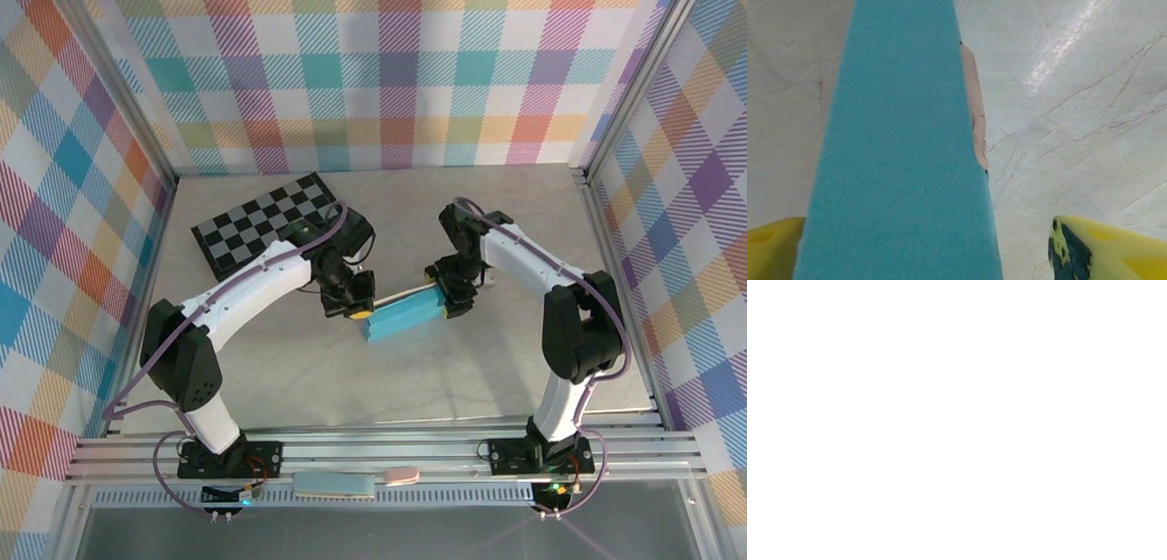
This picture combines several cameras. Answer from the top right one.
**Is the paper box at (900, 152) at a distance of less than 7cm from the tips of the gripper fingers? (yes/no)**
Yes.

